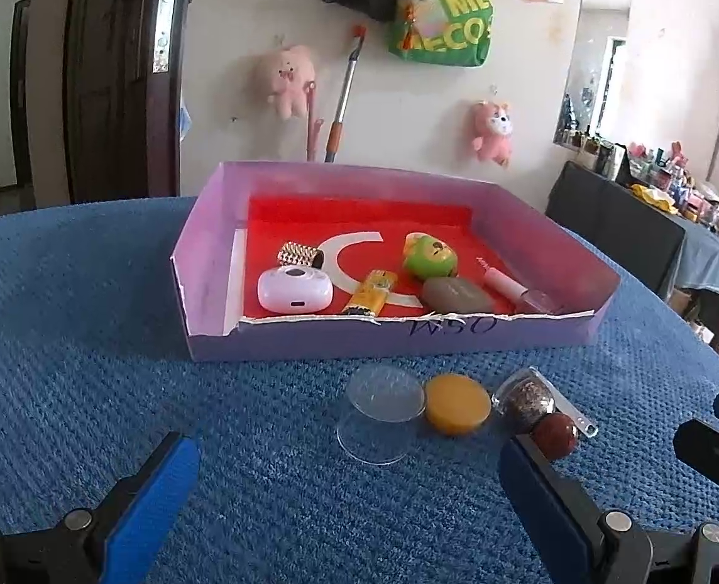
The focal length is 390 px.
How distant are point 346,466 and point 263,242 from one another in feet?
0.798

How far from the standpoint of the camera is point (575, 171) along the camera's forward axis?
1.359m

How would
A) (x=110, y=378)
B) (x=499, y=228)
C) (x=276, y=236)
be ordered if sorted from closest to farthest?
(x=110, y=378), (x=276, y=236), (x=499, y=228)

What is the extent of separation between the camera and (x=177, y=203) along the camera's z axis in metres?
0.428

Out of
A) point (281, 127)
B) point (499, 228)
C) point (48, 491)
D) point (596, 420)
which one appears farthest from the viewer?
point (281, 127)

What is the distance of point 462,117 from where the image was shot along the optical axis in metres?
1.272

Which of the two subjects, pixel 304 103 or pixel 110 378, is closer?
pixel 110 378

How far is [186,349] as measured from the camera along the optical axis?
21.9 cm

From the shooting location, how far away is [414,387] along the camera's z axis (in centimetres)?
17.9

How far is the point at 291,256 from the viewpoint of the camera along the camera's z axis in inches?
11.84

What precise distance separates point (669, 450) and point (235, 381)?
0.974ft

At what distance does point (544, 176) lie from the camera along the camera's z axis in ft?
4.772

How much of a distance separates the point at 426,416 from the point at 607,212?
4.514 ft

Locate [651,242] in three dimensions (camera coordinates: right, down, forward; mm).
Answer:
(949, -185, 997)

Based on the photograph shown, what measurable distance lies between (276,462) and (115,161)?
815 mm

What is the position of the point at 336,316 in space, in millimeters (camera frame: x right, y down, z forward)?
(-12, 13, 201)

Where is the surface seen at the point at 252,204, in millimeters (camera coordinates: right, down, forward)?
(-109, -91, 382)

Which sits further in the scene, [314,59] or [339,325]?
[314,59]

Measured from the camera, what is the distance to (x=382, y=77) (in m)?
1.153

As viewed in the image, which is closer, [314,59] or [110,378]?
[110,378]

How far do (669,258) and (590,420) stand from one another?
1105mm

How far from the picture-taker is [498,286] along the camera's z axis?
328 mm

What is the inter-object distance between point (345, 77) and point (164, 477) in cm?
124.1
